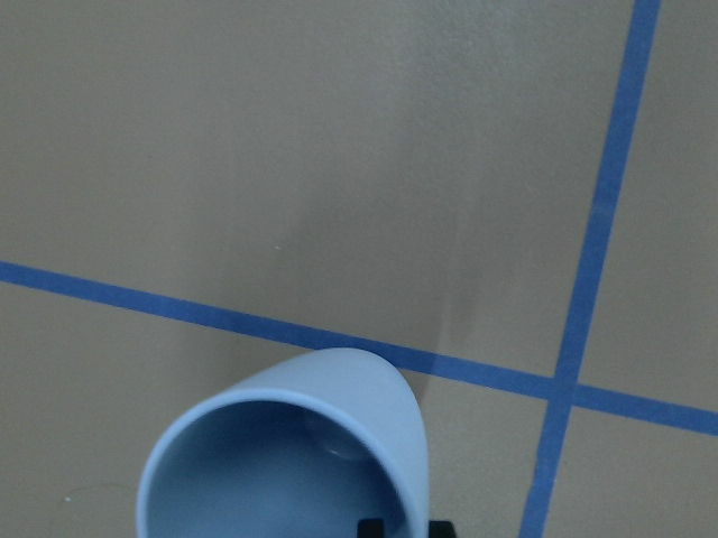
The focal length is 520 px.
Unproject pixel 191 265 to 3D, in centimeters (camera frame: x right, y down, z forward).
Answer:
(-7.8, -0.1, 24.1)

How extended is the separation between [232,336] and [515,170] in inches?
5.78

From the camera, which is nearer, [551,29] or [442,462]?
[551,29]

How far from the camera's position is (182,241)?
0.241 meters

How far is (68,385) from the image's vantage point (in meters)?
0.255

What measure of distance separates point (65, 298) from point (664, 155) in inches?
10.90

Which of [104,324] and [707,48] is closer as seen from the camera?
[707,48]

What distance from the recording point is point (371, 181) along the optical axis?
227mm

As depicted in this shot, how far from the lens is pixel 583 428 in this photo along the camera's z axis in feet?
0.736

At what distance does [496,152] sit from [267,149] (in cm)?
10.0

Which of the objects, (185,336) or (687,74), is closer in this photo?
(687,74)

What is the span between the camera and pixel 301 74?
226mm

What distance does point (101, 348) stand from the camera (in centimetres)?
25.1

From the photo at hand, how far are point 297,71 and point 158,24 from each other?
0.223 feet

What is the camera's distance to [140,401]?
25.1 cm

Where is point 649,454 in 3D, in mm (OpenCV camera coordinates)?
(124, 81, 221)

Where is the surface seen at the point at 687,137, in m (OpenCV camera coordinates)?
(0.133, -0.053, 0.209)

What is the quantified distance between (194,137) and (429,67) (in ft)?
0.356

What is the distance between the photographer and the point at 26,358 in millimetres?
257

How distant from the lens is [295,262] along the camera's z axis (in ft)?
0.769

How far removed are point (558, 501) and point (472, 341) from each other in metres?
0.081
